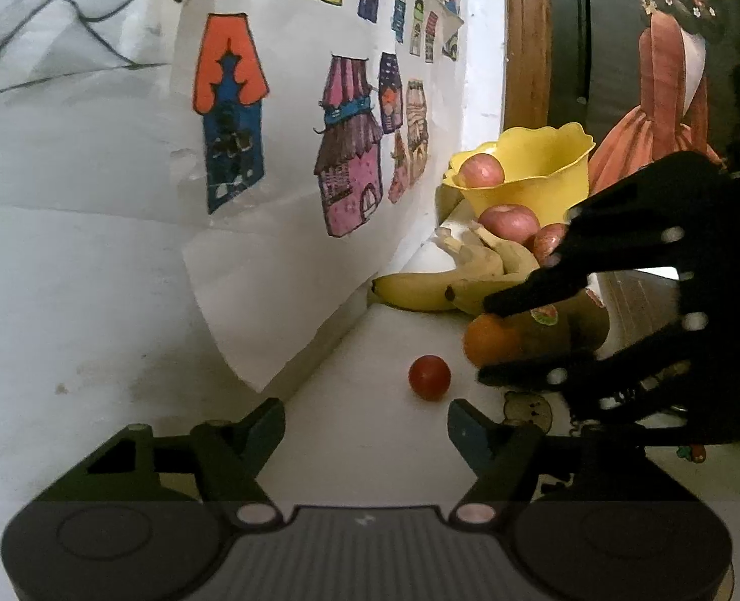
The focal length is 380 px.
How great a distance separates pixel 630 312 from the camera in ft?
1.00

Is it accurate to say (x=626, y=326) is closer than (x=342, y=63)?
No

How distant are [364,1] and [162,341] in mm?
215

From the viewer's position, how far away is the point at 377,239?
26.2cm

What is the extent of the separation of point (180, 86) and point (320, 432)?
168 millimetres

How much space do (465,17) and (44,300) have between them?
0.64 metres

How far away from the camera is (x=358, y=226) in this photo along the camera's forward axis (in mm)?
236

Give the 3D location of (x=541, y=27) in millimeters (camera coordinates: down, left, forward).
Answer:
(-449, -280, 443)

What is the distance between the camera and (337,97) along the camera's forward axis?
185mm

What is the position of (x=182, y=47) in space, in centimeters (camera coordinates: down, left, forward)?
(-8.5, 6.1, 9.1)

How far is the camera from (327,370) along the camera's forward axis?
0.742ft

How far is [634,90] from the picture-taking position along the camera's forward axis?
0.60 m

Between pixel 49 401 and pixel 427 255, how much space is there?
1.159 ft

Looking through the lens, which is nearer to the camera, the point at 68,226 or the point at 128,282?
the point at 68,226

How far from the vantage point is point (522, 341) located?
0.589 ft

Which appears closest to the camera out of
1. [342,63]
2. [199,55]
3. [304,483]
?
[199,55]

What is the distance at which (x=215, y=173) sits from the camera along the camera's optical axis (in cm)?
12.5

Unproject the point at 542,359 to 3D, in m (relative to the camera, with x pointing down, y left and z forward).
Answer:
(0.025, -0.074, 0.147)

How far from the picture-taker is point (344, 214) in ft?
0.72

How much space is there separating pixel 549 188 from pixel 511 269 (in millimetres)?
131

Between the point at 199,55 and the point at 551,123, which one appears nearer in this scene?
the point at 199,55

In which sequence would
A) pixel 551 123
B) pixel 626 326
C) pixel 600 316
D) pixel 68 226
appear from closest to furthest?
pixel 68 226 < pixel 600 316 < pixel 626 326 < pixel 551 123

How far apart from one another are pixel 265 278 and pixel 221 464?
94 millimetres
